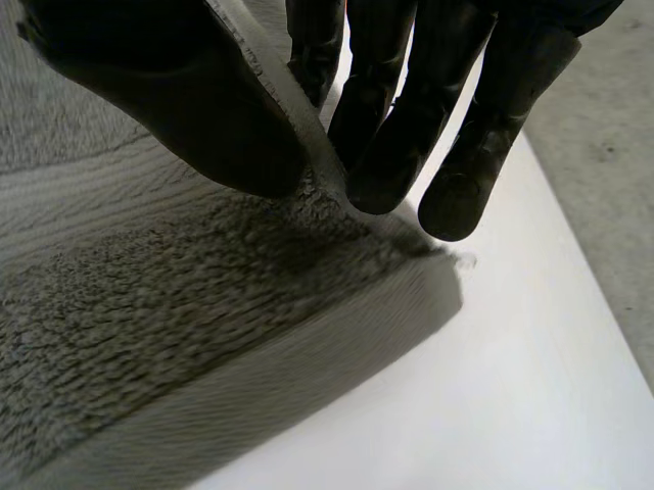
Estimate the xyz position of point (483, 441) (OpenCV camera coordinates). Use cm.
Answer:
(14.0, 17.5, 34.9)

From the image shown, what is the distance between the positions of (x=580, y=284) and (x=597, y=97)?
0.747ft

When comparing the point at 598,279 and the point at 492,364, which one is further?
the point at 598,279

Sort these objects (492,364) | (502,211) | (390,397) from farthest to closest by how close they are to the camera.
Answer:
(502,211) > (492,364) > (390,397)

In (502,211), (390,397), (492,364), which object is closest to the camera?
(390,397)

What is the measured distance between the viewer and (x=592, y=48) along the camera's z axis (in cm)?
47.6

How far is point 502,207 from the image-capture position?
1.545ft

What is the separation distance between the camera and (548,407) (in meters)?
0.400

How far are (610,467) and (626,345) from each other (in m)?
0.160

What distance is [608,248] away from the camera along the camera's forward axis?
0.496m

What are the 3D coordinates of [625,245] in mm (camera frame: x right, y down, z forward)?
(366, 5, 482)

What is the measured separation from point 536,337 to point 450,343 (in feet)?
0.415

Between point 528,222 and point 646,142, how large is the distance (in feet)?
0.495

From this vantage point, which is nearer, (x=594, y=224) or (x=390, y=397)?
(x=390, y=397)

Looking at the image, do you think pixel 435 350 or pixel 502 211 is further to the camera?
pixel 502 211

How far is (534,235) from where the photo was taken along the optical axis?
1.585 ft

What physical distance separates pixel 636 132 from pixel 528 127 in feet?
0.398

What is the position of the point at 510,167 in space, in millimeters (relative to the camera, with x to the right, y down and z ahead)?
(236, -93, 505)

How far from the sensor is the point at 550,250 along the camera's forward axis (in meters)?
0.487

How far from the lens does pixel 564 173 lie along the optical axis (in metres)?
0.519

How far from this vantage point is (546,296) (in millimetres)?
457

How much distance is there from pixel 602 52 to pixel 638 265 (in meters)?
0.257

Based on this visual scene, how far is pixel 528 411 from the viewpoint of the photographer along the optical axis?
38.7cm
